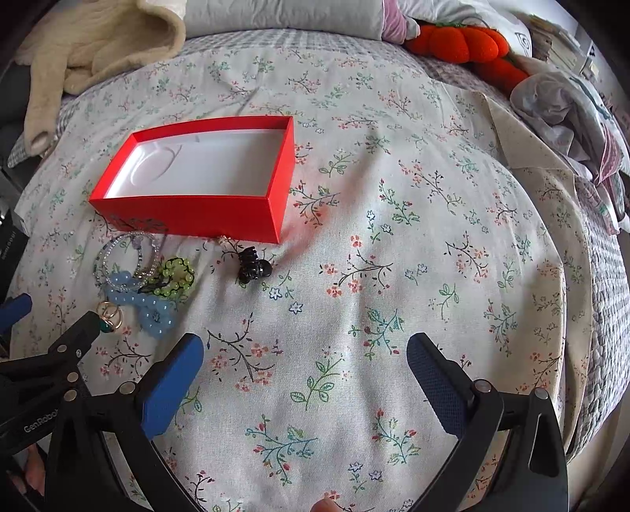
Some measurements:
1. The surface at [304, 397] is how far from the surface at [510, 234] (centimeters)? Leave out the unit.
27.7
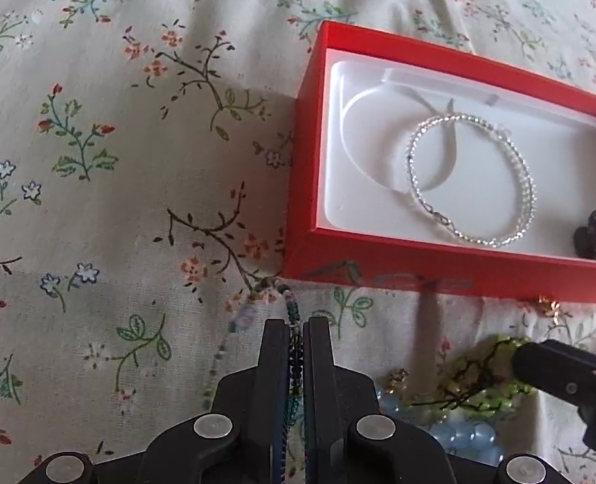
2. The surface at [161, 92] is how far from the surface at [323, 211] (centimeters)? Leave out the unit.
10.2
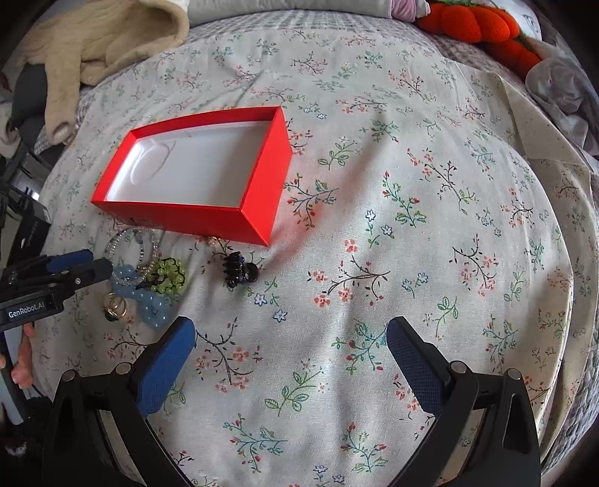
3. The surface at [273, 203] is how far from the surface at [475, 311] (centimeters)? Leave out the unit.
18.9
